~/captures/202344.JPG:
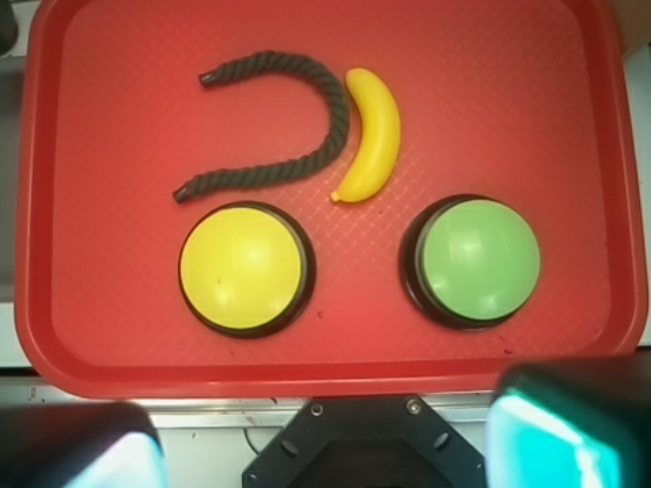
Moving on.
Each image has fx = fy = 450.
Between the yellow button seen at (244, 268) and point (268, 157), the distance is eight centimetres.
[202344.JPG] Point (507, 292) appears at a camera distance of twenty-five centimetres.
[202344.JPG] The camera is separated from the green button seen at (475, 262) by twenty-five centimetres.
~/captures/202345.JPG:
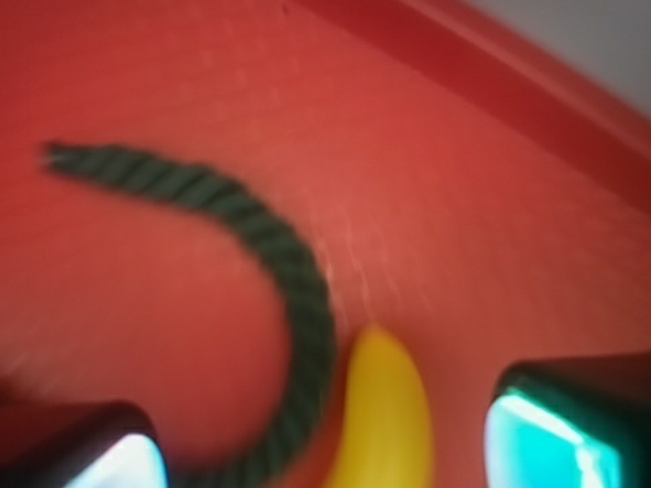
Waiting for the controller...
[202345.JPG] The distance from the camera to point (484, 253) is eleven centimetres.
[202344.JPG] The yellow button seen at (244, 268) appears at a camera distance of twenty-six centimetres.
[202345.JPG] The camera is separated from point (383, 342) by ten centimetres.
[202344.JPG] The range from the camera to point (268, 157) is twenty-nine centimetres.
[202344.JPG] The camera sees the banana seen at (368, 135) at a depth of twenty-eight centimetres.
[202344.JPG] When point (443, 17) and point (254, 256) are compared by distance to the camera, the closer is point (254, 256).
